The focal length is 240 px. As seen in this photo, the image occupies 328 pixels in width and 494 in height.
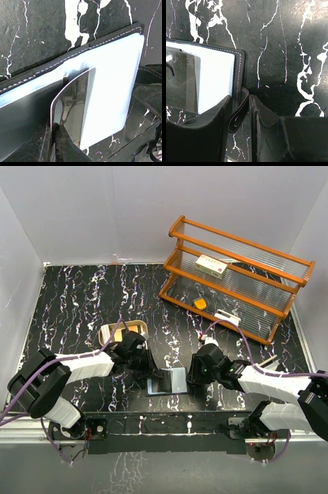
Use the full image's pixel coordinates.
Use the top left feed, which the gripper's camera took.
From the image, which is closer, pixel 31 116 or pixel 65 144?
pixel 65 144

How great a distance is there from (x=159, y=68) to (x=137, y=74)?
0.061 feet

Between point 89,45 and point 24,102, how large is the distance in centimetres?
5.6

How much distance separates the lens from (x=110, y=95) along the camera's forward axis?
19.5 cm

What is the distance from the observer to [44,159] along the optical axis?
0.284 ft

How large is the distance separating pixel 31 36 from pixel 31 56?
0.036ft

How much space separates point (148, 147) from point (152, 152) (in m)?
0.013

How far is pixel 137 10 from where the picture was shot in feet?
0.589

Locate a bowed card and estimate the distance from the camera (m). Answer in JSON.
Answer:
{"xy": [78, 97], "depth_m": 0.164}

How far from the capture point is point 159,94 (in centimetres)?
19.6

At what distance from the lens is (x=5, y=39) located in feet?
0.362

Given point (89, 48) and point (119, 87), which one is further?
point (119, 87)

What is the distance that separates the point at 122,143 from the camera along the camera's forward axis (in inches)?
11.56

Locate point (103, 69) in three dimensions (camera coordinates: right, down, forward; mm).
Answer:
(15, -8, 172)

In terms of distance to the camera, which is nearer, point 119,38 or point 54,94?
point 54,94

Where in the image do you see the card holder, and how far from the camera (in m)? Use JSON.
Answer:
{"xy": [115, 91], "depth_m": 0.197}

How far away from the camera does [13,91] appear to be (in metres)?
0.122

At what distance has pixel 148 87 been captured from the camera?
0.648 ft

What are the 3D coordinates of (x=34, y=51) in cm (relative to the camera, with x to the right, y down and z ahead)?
(-2.4, -1.6, 12.7)
